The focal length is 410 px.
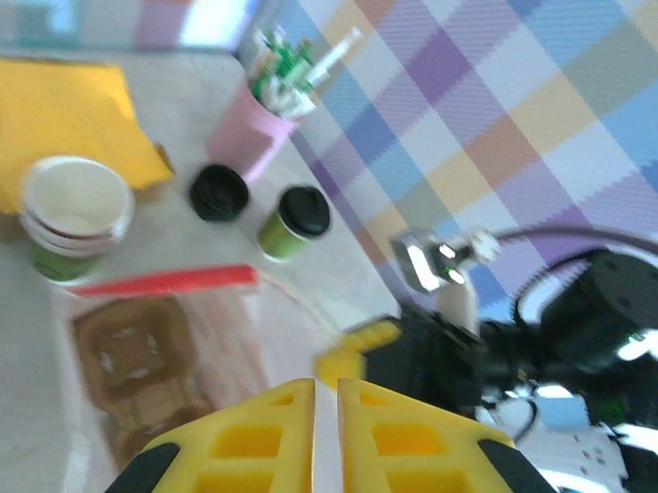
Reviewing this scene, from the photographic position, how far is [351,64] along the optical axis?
30.10 inches

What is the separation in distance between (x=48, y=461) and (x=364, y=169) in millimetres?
665

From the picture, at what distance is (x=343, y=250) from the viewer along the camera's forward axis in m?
0.770

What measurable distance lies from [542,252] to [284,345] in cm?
53.7

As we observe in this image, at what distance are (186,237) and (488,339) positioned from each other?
44.5cm

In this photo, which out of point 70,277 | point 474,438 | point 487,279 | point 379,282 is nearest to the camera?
point 474,438

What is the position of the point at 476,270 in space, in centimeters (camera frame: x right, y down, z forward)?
(28.1, 4.2, 73.7)

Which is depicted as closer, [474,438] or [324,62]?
[474,438]

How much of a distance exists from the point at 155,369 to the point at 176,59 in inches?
23.78

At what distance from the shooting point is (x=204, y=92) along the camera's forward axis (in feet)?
2.466

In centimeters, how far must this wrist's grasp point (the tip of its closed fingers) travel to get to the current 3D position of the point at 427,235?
19.9

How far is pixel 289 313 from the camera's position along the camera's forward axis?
285 mm

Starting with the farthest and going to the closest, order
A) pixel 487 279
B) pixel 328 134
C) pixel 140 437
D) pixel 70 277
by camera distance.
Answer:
pixel 328 134 → pixel 487 279 → pixel 70 277 → pixel 140 437

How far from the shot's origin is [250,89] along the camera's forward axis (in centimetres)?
58.5

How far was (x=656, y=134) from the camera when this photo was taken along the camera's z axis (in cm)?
52.3

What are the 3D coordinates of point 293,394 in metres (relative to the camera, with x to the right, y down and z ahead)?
(-0.006, 0.030, 0.081)

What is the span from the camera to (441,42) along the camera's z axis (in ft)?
2.141

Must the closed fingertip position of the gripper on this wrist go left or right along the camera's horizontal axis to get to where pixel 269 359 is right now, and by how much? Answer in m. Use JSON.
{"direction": "left", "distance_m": 0.039}

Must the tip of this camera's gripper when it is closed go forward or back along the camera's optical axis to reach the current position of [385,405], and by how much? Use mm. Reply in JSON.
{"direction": "back", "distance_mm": 17}

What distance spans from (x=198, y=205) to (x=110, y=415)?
30.5cm

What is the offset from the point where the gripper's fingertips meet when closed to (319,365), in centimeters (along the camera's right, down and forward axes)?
(-0.3, 4.5, 18.4)

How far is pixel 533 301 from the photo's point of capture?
0.646 meters

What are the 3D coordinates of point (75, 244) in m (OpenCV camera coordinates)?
(-0.231, -0.003, 0.374)

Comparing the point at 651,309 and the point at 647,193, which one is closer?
the point at 651,309

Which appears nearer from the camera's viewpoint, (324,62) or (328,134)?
(324,62)

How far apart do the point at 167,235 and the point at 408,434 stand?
21.82 inches

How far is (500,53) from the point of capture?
60.6 centimetres
